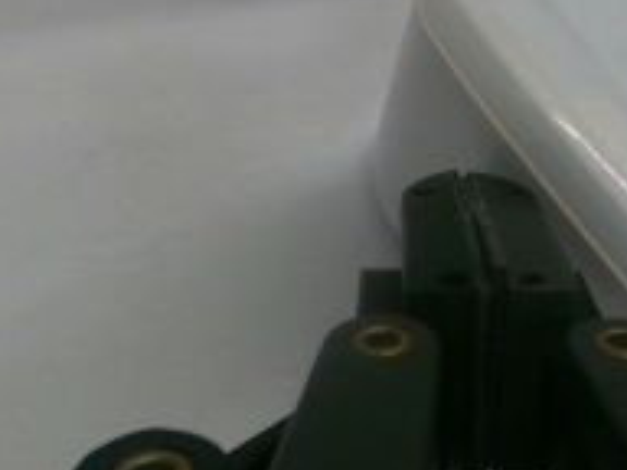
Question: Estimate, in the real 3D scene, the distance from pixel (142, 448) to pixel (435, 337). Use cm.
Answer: 3.1

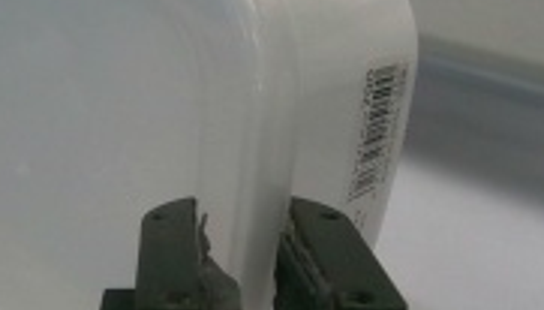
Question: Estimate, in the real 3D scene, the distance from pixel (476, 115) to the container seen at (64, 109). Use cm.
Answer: 15.3

